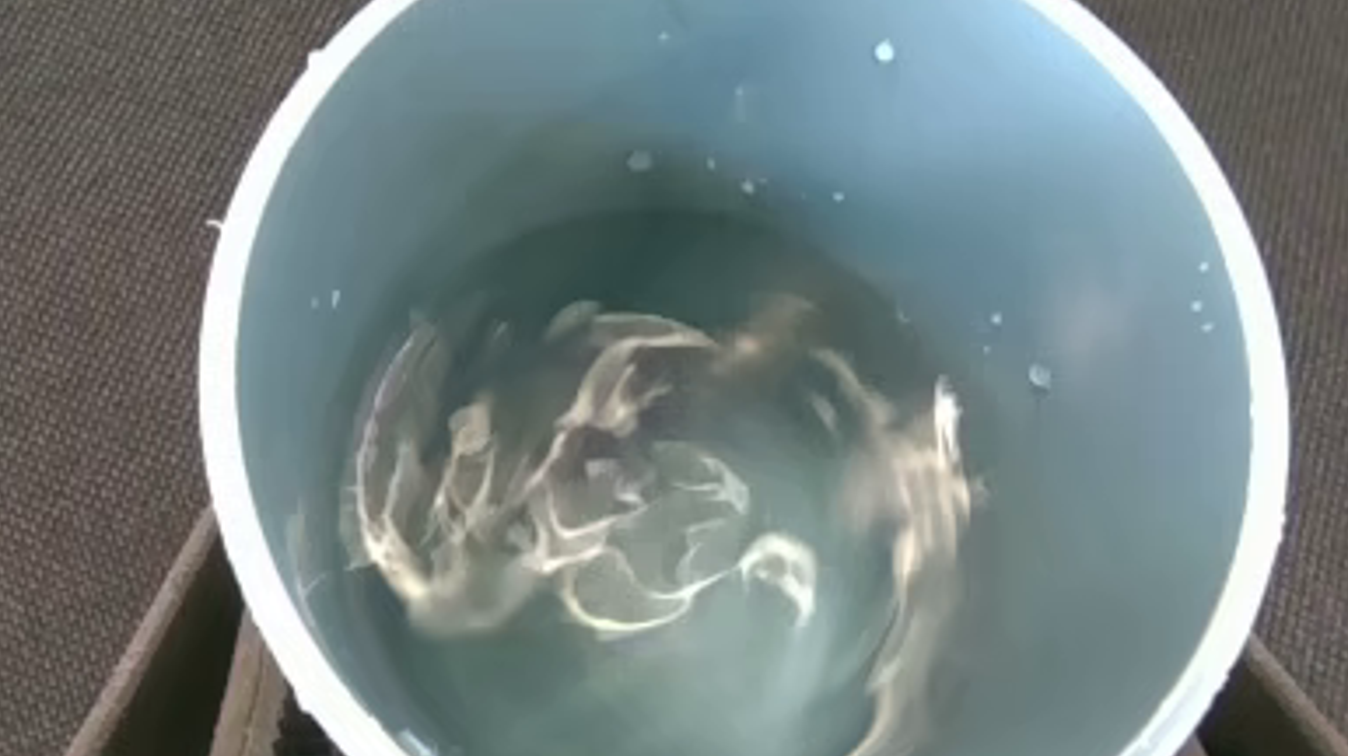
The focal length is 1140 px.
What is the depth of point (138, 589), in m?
0.161
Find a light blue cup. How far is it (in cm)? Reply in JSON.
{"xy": [978, 131], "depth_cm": 9.8}
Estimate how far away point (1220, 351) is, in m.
0.083
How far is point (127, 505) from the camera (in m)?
0.161
